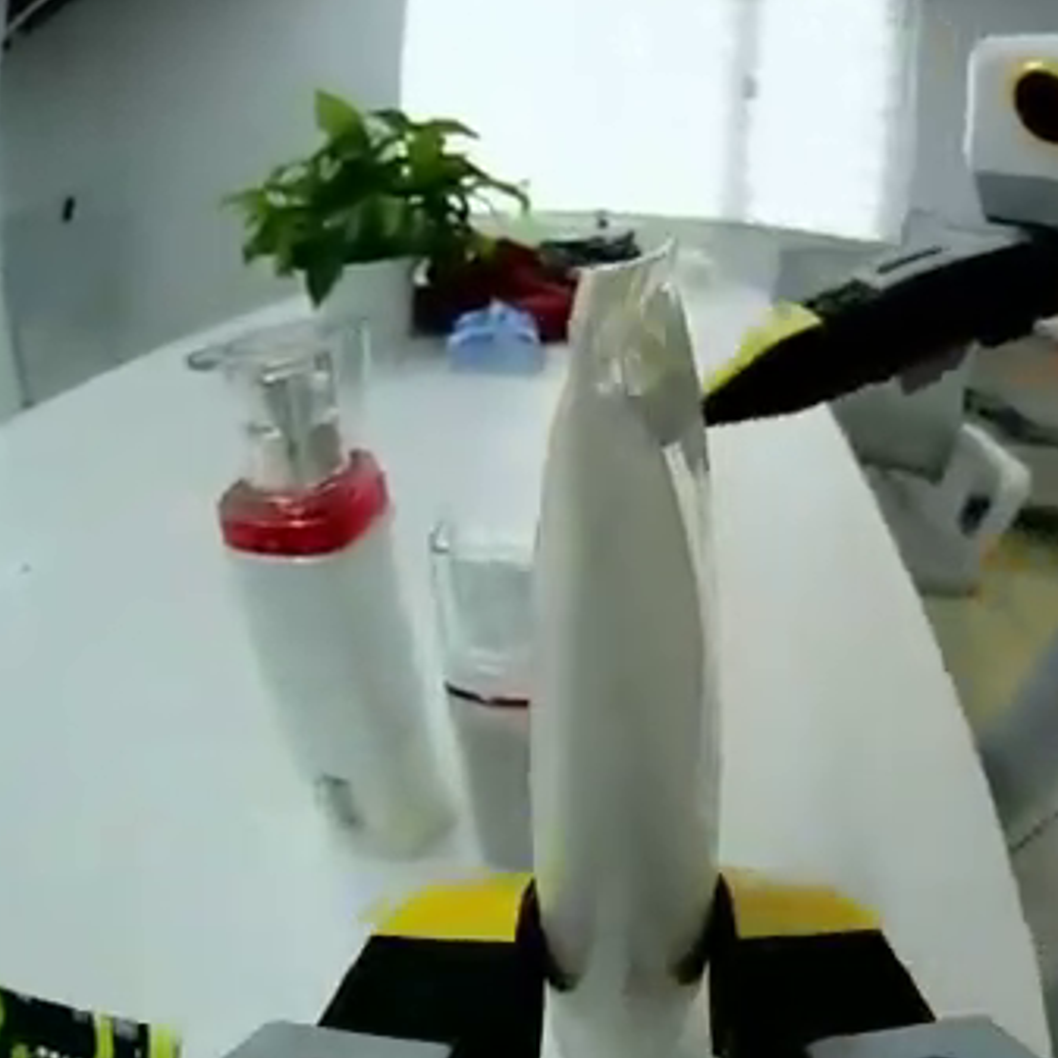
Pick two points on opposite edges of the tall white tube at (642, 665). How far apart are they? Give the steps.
Real size ≈ 2.0 cm
Edge pixels: (535, 665), (711, 665)
Size in the image = 711 − 535 = 176 px
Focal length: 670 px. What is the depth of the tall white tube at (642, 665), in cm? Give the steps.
Depth = focal length × real size ÷ size in the image = 670 × 2.0 ÷ 176 = 7.6 cm
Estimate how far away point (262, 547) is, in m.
0.140
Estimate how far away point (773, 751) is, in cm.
25.6
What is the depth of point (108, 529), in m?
0.396
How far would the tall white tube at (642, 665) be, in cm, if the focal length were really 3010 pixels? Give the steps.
Depth = focal length × real size ÷ size in the image = 3010 × 2.0 ÷ 176 = 34.2 cm
